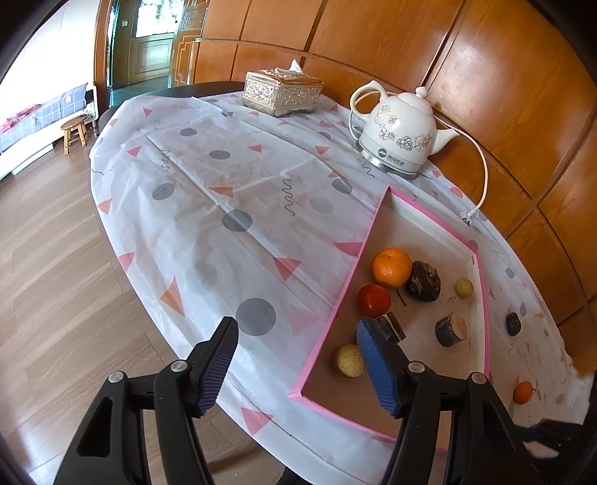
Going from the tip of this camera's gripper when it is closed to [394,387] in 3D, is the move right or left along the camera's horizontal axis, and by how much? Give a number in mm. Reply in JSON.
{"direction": "right", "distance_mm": 34}

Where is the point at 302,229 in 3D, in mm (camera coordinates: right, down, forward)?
(6, -32, 240)

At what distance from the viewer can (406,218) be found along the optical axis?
0.311m

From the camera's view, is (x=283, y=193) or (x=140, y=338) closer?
(x=283, y=193)

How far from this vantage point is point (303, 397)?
0.114 meters

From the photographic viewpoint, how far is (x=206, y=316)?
0.560 feet

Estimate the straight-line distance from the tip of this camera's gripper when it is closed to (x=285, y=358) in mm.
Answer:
49

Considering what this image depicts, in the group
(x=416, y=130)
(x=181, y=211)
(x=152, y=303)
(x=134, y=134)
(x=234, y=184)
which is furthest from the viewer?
(x=416, y=130)

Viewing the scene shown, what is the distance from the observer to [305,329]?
0.175 metres

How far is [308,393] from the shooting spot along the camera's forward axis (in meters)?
0.142

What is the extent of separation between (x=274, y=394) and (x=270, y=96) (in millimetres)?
518

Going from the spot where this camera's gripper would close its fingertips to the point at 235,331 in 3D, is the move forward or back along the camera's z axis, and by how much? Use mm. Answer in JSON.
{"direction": "back", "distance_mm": 21}

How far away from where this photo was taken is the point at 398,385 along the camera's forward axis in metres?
0.066

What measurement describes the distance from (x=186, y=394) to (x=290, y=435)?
0.400ft

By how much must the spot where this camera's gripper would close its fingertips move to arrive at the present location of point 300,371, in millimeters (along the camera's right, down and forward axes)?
(3, 48, 25)

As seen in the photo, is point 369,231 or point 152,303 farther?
point 369,231

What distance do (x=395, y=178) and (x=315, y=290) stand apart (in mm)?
315

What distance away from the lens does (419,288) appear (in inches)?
8.27

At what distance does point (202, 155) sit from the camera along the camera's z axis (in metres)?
0.281

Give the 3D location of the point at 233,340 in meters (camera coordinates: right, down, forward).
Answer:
(-0.031, 0.040, 0.107)

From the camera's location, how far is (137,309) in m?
0.607

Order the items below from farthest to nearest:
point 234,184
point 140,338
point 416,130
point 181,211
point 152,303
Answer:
1. point 140,338
2. point 416,130
3. point 234,184
4. point 181,211
5. point 152,303

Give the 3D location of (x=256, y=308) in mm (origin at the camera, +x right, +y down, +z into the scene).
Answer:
(-31, 38, 175)

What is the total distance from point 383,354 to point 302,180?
0.263 meters

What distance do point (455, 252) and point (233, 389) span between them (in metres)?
0.353

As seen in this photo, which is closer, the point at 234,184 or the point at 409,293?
the point at 409,293

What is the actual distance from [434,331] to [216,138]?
1.338ft
